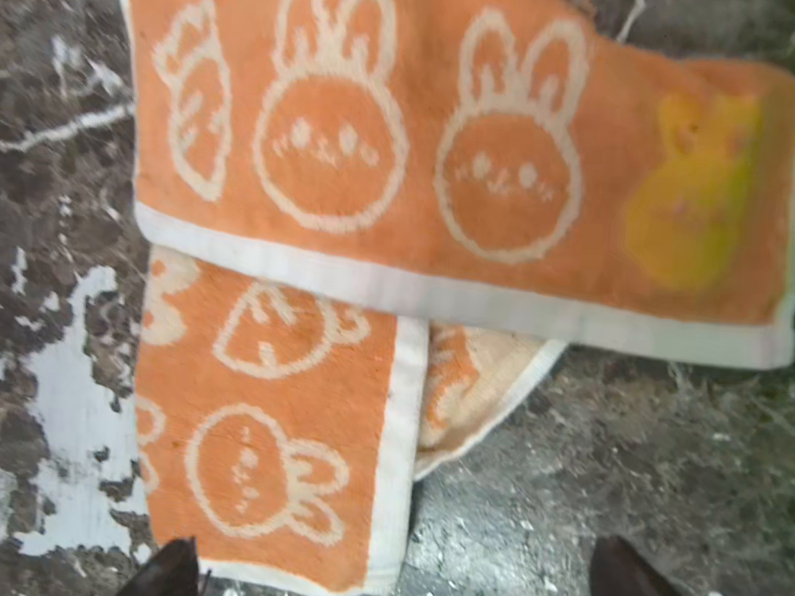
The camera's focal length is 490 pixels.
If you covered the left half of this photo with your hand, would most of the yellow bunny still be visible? yes
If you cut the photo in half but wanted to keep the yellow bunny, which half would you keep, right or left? right
